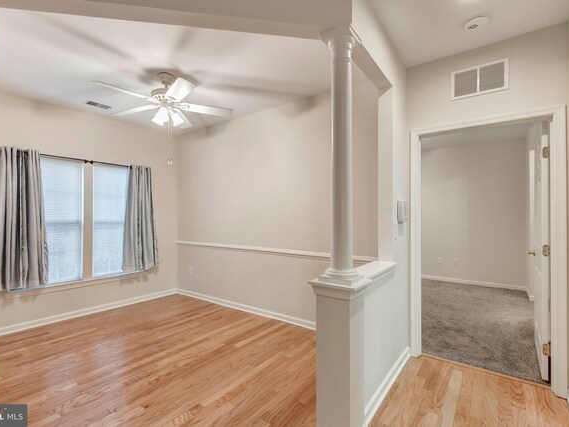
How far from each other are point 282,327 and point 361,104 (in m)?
2.61

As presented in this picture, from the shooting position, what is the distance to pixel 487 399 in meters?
2.06

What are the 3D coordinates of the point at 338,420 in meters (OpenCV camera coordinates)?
(0.29, 1.12, 1.58)

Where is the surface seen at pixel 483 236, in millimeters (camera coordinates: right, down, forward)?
(3638, 424, 5383)

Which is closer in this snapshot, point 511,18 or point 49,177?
point 511,18

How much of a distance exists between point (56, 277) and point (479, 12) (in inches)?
195

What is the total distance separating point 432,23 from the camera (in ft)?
6.97

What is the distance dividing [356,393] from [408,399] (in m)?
0.71

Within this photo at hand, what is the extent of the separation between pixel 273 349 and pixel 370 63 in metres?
2.59

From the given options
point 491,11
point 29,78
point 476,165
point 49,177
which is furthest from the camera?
point 476,165

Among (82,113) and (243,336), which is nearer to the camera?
(243,336)

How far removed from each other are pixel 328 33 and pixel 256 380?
2484 millimetres

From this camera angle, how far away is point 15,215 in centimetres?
310

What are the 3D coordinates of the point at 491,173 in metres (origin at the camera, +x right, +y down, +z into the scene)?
(3.73, -0.72, 5.31)

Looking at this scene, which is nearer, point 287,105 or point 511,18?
point 511,18

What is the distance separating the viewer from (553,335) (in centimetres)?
212

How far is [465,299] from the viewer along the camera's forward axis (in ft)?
14.7

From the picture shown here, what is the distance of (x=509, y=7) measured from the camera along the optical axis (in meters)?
1.97

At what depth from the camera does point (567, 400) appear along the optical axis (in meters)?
2.04

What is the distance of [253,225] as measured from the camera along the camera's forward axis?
3884 millimetres

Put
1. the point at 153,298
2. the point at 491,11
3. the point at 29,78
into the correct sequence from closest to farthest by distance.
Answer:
the point at 491,11 < the point at 29,78 < the point at 153,298

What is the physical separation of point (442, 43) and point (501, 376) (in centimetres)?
270

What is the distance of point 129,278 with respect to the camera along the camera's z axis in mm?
4225
